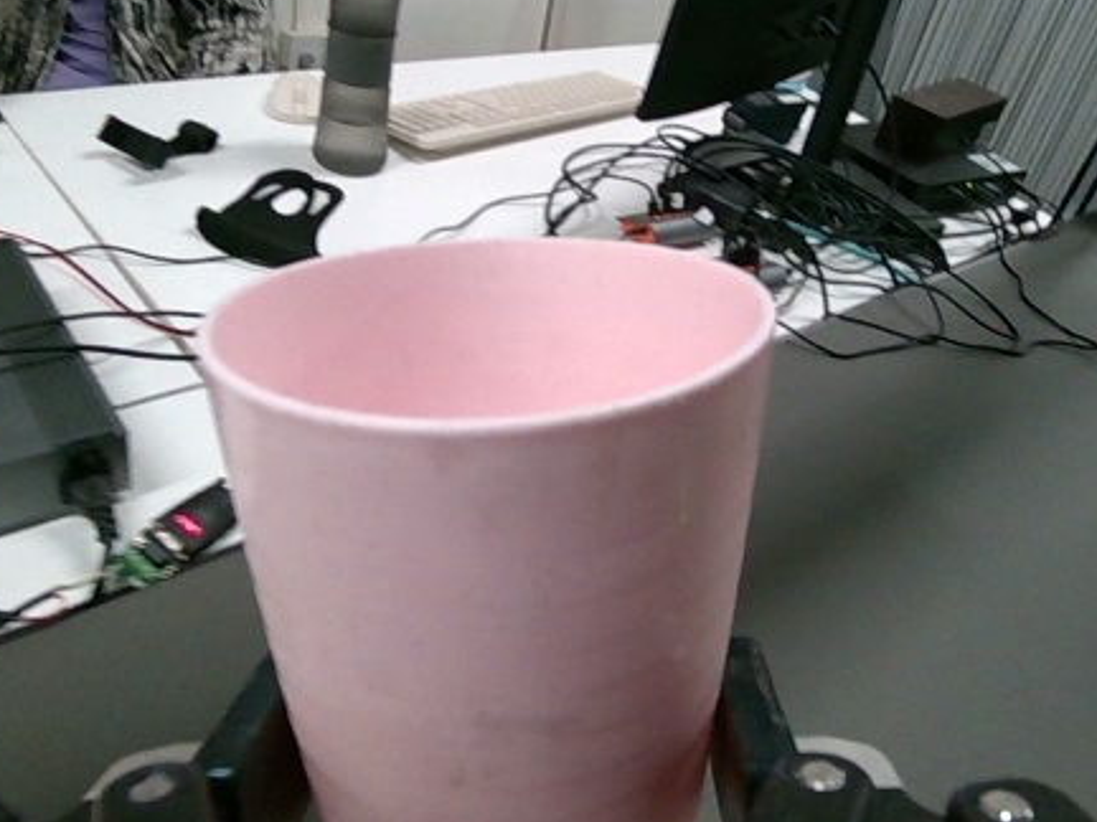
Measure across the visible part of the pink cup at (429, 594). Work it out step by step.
Physical size ≈ 5.6 cm
Edge pixels: (257, 594), (735, 594)
Apparent size = 735 − 257 = 478 px
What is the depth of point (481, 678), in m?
0.103
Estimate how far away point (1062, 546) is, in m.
0.784
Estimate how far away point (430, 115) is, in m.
1.169
